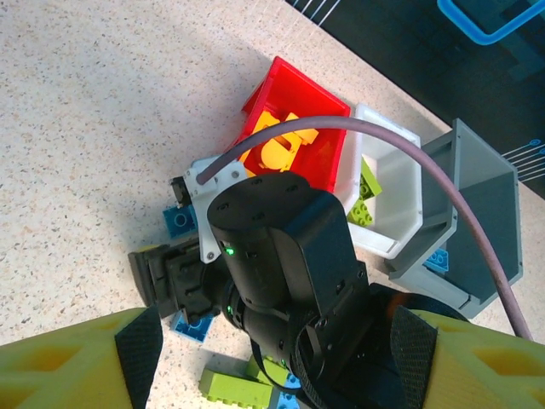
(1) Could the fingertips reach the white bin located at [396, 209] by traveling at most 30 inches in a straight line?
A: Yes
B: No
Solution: A
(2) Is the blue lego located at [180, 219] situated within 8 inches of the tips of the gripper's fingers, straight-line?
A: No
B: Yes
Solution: A
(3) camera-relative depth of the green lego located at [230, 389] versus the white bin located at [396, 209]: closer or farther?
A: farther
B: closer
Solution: B
